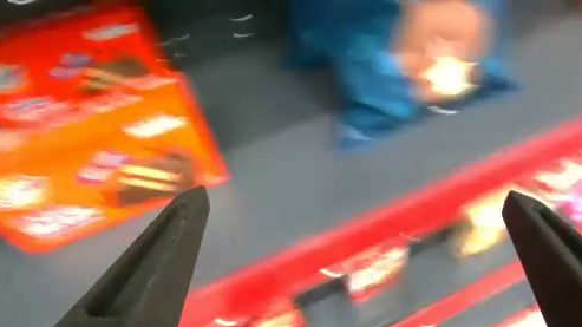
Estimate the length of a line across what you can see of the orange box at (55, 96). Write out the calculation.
True size ≈ 21.9 cm
Edges: (27, 24), (107, 228)
Size in the image = sqrt((107 - 27)^2 + (228 - 24)^2) = 219 px
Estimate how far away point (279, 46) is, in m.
0.517
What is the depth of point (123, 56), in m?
0.422
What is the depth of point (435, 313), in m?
0.741
